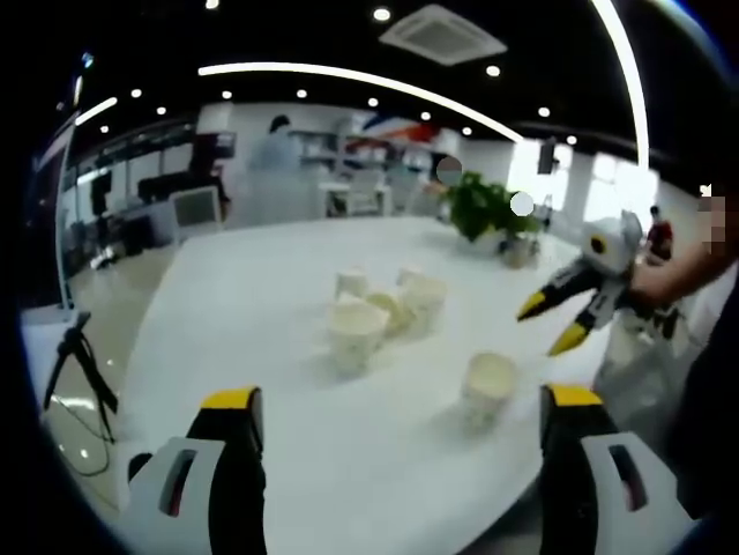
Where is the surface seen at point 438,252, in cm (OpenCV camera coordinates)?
(15.1, -11.2, 86.1)

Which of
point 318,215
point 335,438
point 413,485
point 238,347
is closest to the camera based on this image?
point 413,485

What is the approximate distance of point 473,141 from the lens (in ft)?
18.52

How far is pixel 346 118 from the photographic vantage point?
4.33m

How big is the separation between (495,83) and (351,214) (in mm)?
3463

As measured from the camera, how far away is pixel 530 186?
474.9cm

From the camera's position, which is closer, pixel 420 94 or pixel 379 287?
pixel 379 287

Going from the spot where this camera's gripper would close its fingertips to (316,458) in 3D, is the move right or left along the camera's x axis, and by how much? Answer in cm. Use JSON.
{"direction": "left", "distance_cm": 8.0}

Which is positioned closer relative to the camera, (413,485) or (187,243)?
(413,485)

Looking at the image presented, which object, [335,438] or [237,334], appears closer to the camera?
[335,438]

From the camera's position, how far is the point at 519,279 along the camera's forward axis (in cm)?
72.9

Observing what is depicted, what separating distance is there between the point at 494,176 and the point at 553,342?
20.217 feet

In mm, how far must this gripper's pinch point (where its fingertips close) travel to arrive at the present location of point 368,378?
215

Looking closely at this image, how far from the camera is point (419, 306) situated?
38.9cm

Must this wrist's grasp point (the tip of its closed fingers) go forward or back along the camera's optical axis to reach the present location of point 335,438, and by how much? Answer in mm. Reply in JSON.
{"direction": "forward", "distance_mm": 105}

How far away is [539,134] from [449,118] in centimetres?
247.2

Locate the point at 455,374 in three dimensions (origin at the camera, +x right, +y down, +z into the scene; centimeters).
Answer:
(9.0, 13.4, 34.4)

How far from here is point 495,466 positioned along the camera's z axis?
206 mm

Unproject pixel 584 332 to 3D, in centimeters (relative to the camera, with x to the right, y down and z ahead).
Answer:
(23.5, 5.9, 23.5)

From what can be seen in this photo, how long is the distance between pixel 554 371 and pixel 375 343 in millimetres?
319

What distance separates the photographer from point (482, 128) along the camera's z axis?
5.34 metres

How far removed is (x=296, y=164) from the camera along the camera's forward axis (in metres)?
1.99

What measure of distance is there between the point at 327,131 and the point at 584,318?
5.39 meters

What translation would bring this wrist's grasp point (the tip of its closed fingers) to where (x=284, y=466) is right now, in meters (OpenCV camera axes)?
(-0.112, 0.137, 0.059)

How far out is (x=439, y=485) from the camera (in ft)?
0.62

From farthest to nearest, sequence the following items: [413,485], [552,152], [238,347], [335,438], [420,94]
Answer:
[420,94], [552,152], [238,347], [335,438], [413,485]

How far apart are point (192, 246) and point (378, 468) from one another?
0.96 metres
